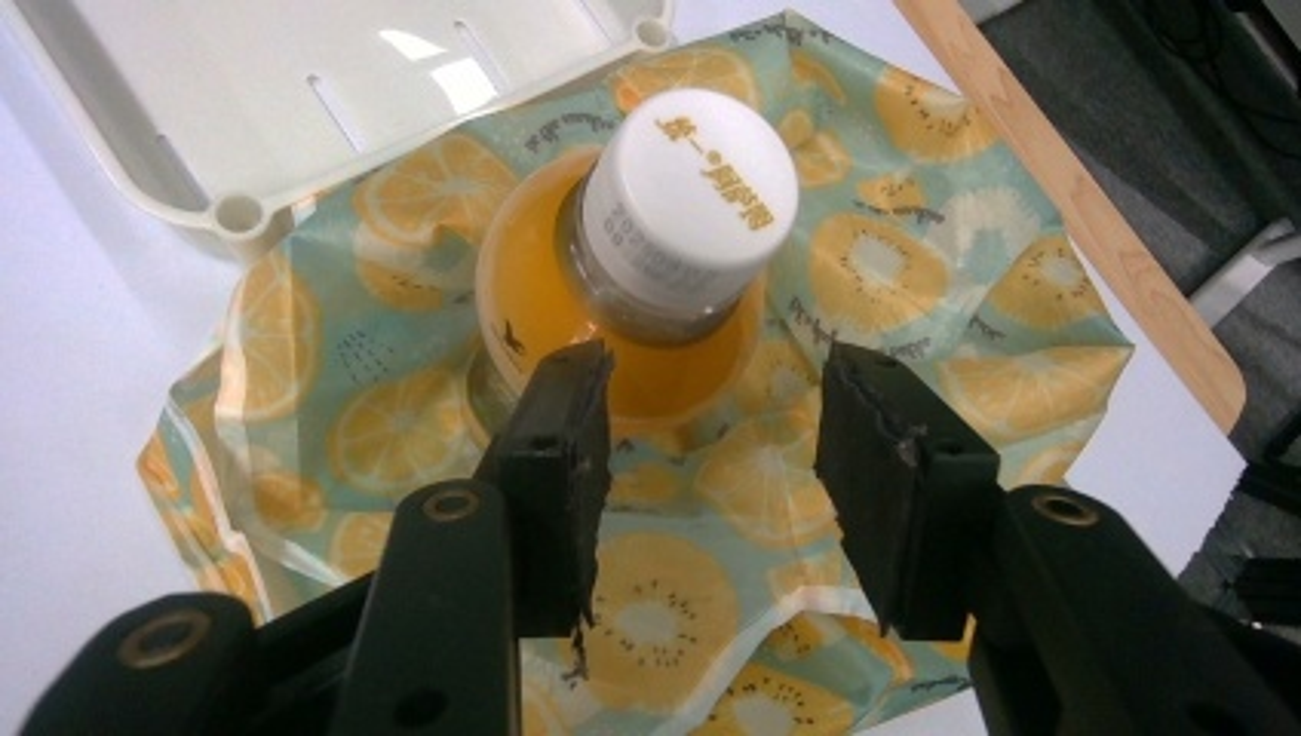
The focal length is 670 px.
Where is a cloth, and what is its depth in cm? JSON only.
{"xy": [922, 289], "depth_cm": 21.9}
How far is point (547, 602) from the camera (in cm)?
7.6
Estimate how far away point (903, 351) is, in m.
0.217
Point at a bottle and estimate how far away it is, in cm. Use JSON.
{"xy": [676, 231], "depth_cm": 9.3}
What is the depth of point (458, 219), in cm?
17.0
